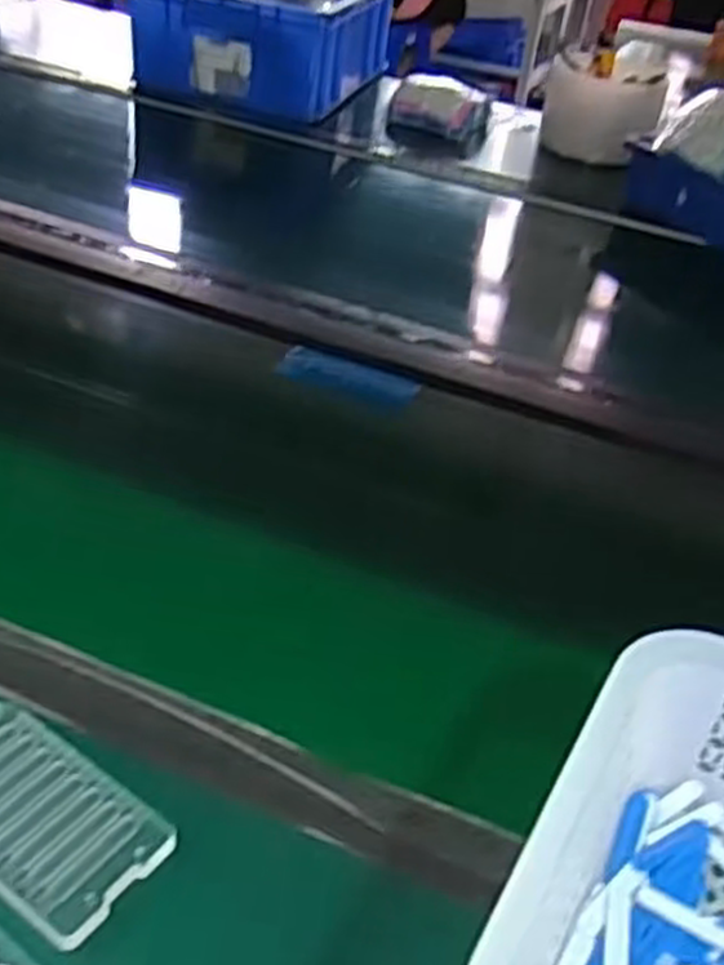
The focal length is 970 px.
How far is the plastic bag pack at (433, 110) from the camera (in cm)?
144.2
